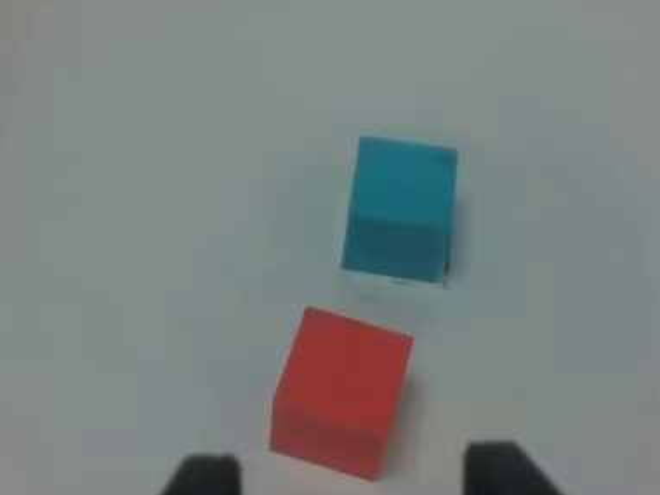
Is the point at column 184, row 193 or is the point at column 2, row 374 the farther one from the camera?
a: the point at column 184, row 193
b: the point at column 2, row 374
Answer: a
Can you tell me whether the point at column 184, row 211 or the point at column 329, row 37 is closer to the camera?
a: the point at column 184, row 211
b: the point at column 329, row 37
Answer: a
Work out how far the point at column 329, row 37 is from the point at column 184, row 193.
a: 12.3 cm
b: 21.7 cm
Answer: a
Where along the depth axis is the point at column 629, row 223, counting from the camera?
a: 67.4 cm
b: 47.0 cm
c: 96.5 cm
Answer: b
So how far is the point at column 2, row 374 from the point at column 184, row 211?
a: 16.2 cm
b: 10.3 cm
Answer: b
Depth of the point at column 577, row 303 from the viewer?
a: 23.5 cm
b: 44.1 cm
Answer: b
